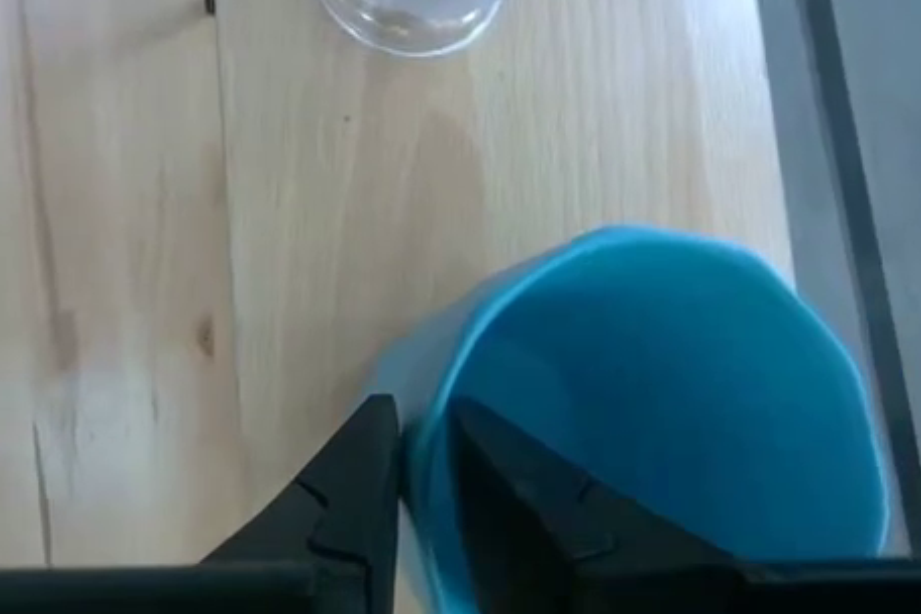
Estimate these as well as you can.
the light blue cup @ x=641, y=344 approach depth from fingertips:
4.2 cm
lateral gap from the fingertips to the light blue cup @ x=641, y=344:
5.0 cm right
